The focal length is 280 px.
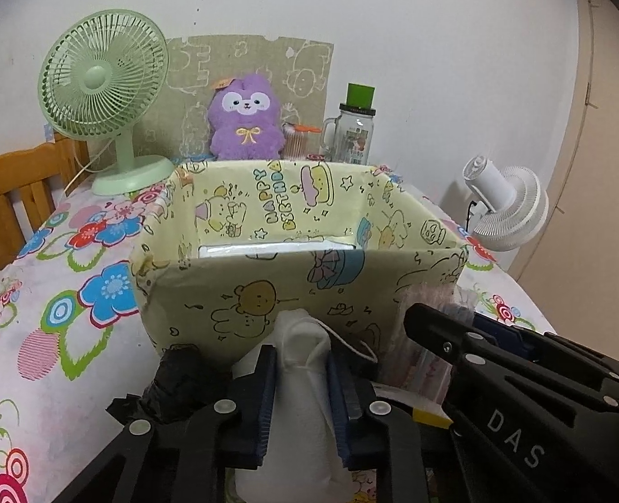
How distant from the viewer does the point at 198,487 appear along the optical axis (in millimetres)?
40

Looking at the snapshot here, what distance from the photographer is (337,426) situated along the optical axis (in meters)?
0.07

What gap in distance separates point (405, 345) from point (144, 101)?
1.513ft

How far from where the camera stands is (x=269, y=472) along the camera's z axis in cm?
8.7

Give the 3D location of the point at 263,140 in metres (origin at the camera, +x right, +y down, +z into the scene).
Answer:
(-0.083, -0.205, 0.482)

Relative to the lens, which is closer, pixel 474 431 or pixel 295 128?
pixel 474 431

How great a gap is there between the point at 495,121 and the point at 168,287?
102.6 centimetres

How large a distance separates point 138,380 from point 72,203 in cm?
41.2

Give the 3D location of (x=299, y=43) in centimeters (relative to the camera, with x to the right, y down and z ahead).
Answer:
(-1.6, -46.6, 49.6)

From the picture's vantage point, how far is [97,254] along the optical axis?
0.869ft

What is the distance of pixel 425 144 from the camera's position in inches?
28.41

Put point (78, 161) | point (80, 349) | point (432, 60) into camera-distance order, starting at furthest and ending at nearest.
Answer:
point (432, 60)
point (78, 161)
point (80, 349)

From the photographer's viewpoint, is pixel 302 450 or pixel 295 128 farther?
pixel 295 128

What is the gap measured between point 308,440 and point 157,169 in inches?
20.21

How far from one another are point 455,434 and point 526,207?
78.6 centimetres

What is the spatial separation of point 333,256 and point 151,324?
0.10m

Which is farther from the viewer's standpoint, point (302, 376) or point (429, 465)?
point (302, 376)

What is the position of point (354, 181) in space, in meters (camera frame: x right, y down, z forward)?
(0.045, -0.072, 0.277)

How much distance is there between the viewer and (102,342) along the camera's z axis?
17.5 cm

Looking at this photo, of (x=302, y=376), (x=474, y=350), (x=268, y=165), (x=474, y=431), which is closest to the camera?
(x=474, y=431)

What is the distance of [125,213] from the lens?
1.133ft

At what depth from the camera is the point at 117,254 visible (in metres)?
0.27

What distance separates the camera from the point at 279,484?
84mm
